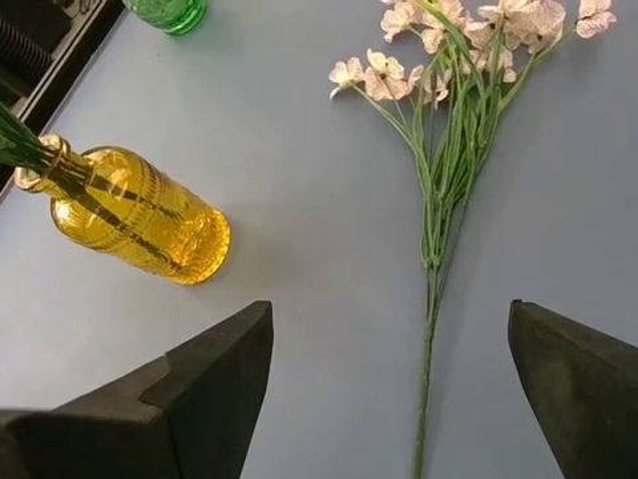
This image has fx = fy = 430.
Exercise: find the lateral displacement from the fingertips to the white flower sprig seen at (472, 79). 6.5 centimeters to the right.
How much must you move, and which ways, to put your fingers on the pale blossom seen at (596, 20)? You'd move 13.1 centimeters to the right, 9.3 centimeters up and 18.2 centimeters forward.
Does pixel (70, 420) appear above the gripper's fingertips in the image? No.
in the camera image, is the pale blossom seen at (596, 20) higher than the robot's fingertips Yes.
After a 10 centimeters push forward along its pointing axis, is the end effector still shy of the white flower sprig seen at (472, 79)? yes
